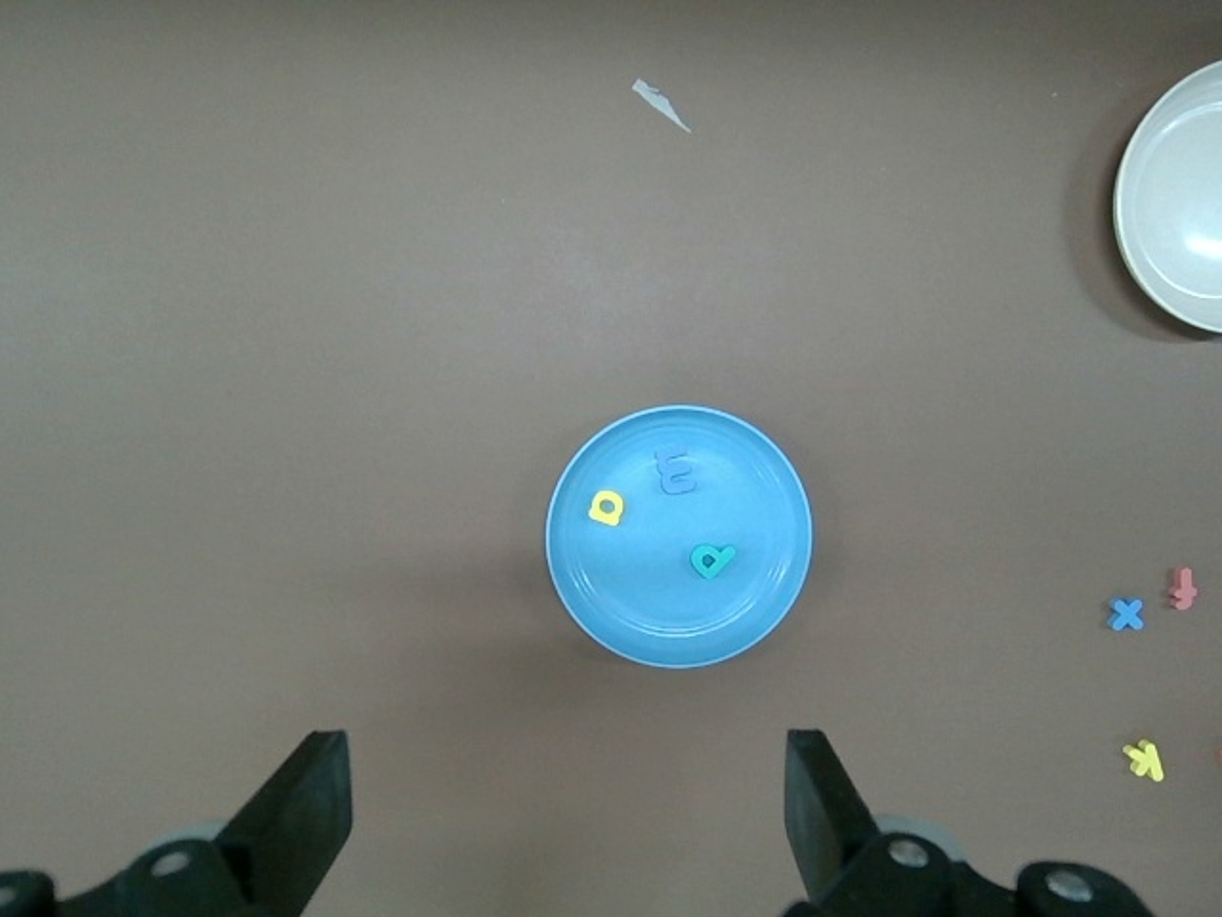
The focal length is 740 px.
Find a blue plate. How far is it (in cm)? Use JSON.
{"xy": [680, 526], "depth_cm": 56.6}
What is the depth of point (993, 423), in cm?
57.1
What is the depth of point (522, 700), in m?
0.58
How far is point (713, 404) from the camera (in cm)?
56.5
